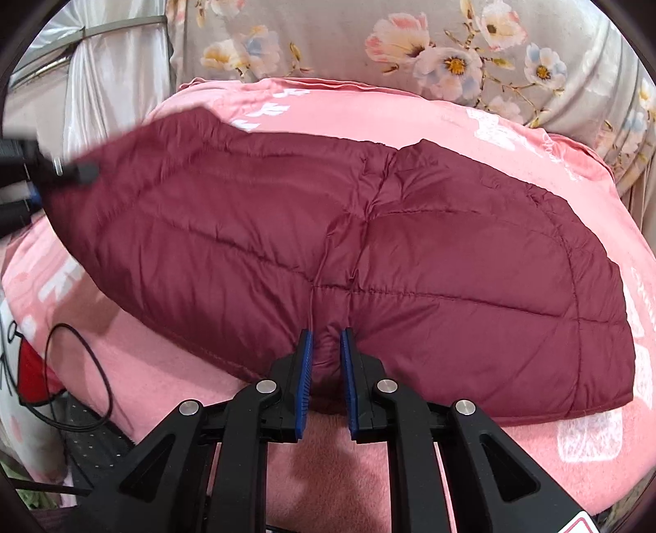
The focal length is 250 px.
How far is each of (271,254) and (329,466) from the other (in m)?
0.118

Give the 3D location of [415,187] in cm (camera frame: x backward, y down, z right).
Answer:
(-18.0, -6.7, 6.6)

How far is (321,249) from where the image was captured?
14.3 centimetres

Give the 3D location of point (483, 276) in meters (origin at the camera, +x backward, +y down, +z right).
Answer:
(-0.125, 0.001, 0.087)

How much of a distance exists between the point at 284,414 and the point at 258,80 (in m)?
0.952

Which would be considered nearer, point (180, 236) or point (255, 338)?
point (255, 338)

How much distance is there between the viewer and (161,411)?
0.115m

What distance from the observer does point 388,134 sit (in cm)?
41.1

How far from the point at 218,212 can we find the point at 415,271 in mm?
129

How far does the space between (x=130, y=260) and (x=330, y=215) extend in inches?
5.46

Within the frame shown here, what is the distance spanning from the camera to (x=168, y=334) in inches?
5.55

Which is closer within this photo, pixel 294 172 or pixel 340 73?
pixel 294 172

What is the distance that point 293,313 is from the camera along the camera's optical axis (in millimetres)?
124

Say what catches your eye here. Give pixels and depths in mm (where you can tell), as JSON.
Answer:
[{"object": "pink blanket", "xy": [172, 377], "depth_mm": 131}, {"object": "grey flowered cover", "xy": [451, 53]}, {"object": "black cable", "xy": [97, 364]}, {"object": "dark red quilted jacket", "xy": [328, 246], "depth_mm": 144}, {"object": "white curtain", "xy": [111, 90]}]

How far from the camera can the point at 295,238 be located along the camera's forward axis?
0.144m

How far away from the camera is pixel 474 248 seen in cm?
13.5

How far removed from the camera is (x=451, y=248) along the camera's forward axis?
0.446 ft

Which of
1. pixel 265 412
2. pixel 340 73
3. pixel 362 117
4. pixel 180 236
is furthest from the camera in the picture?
pixel 340 73
